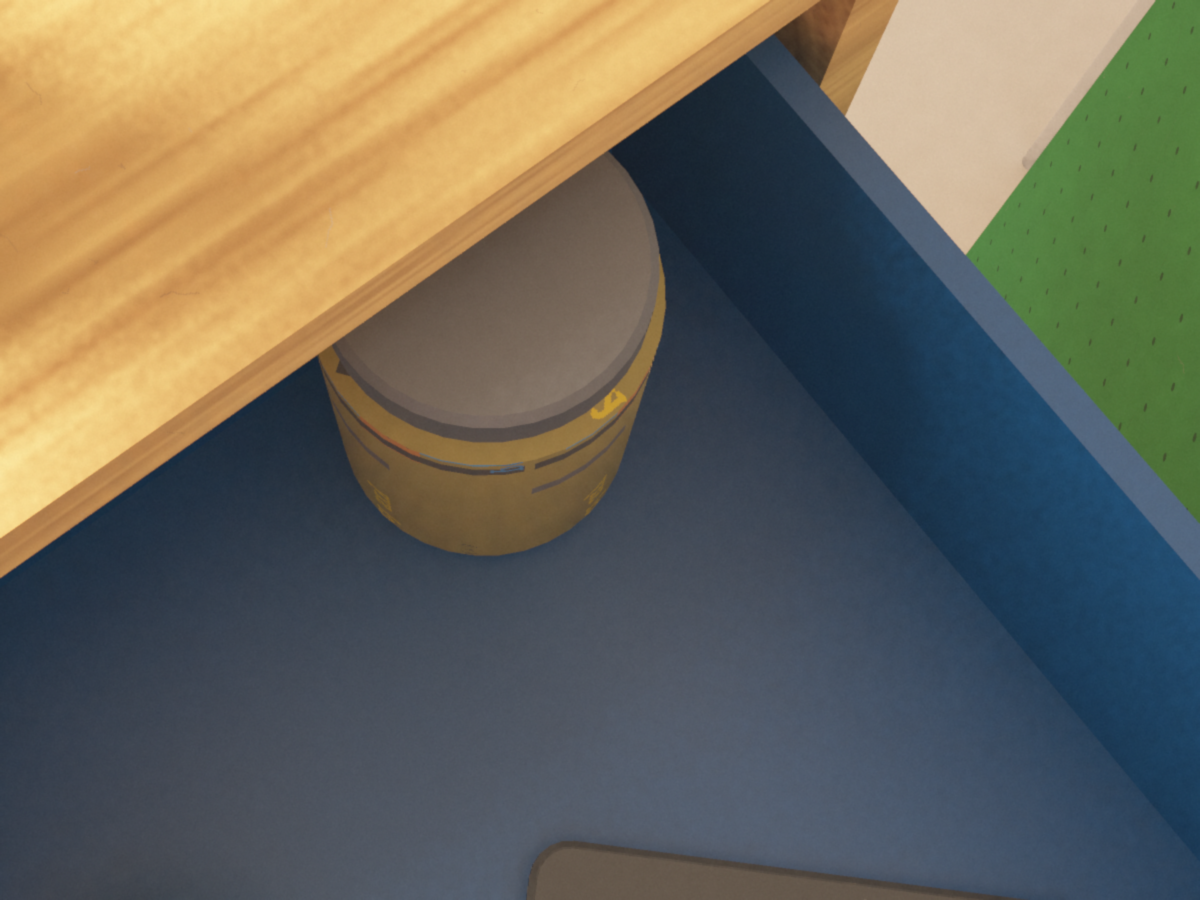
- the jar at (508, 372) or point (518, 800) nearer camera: the jar at (508, 372)
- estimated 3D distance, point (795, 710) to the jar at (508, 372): 15.4 cm
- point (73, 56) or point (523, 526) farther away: point (523, 526)
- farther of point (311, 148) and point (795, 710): point (795, 710)
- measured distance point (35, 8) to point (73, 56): 1.2 cm
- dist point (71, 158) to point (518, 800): 20.8 cm
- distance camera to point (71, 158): 30.8 cm
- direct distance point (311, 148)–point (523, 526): 13.7 cm
